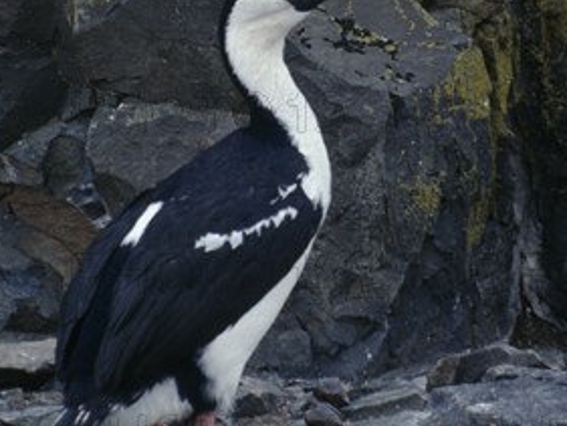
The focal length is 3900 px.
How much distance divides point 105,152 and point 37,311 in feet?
3.61

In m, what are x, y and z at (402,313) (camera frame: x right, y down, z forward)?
(0.52, 0.44, 17.09)

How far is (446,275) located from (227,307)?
13.8ft

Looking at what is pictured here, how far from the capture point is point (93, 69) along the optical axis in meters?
17.3

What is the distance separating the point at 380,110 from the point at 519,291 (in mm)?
2203

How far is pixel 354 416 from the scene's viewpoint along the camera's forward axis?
1449cm

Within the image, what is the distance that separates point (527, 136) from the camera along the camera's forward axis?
18.9m

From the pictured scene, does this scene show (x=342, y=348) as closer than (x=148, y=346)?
No

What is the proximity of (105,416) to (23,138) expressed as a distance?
5188 mm

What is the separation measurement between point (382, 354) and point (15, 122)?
2.10 metres

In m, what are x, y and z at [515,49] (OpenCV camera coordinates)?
(1.09, -0.77, 18.37)

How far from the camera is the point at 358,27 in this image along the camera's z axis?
17.1 metres

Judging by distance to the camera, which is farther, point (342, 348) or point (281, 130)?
point (342, 348)

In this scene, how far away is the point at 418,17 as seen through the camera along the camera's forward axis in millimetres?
17351

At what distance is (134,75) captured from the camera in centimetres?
1713

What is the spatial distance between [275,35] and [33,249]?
3857mm

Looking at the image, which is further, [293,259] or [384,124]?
[384,124]

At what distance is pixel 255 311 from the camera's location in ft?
44.3

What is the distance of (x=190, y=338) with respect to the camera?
1303 centimetres

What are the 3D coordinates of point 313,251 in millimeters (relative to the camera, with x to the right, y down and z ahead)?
(129, 164, 16676)

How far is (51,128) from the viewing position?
17539mm
